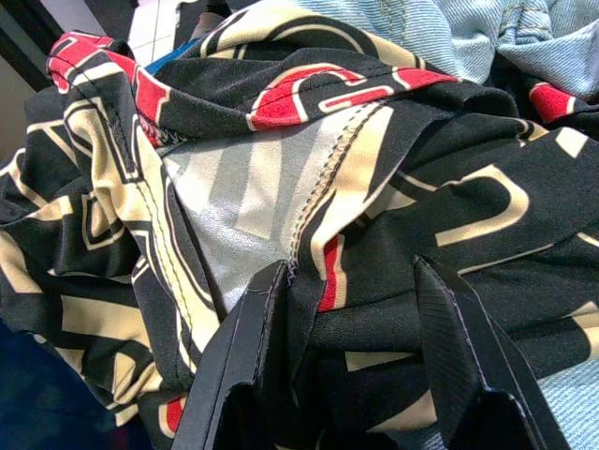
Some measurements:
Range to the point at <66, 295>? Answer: Somewhere near 5.3 inches.
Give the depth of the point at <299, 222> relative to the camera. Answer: The depth is 4.3 inches.
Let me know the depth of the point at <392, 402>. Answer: The depth is 4.1 inches.
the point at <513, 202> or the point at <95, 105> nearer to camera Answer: I'd say the point at <513, 202>.
